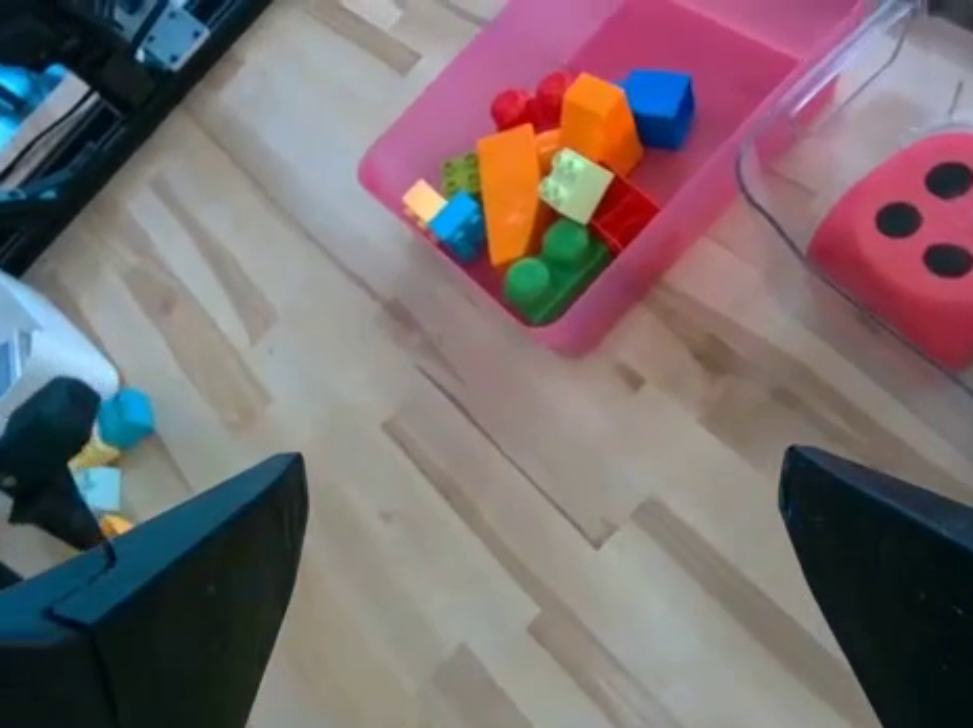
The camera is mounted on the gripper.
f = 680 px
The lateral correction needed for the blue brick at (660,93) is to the right.
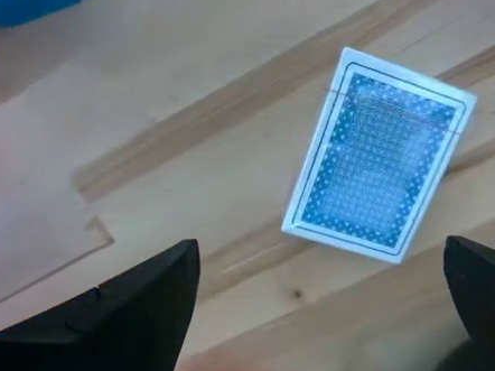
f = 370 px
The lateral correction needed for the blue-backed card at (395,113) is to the right.
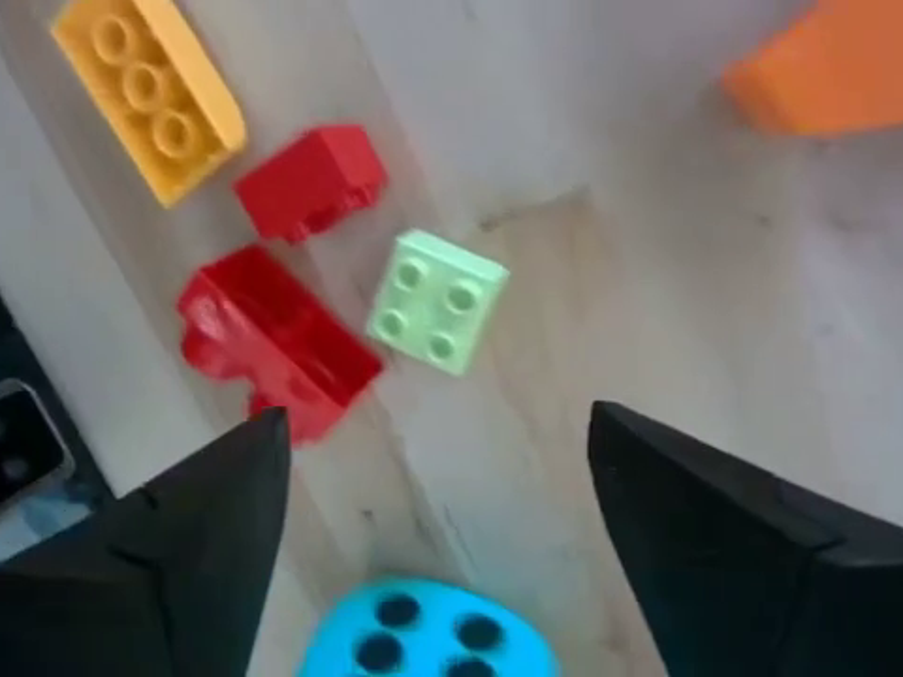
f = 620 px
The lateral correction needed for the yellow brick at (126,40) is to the left.
